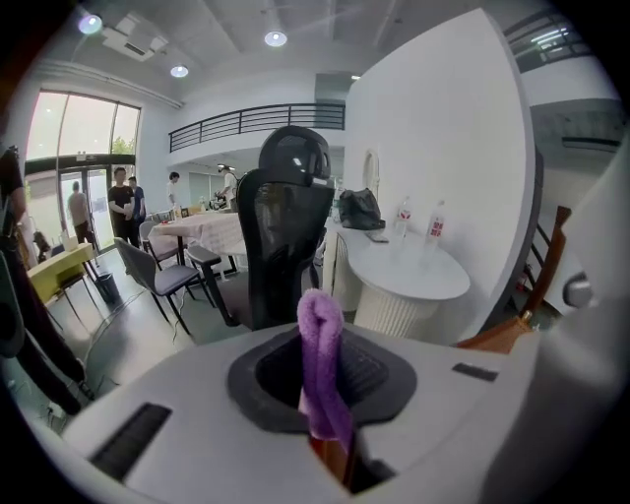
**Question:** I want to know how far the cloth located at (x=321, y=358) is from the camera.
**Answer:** Roughly 8.5cm.

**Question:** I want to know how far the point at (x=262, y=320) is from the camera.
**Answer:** Roughly 52.4cm.

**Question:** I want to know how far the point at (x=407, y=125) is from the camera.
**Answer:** Roughly 85.8cm.

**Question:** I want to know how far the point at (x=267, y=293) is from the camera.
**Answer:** Roughly 52.6cm.

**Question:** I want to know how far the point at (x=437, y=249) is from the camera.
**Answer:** Roughly 56.2cm.

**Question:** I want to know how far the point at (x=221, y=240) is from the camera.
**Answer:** Roughly 123.6cm.

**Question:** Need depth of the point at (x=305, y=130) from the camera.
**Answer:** Roughly 37.2cm.

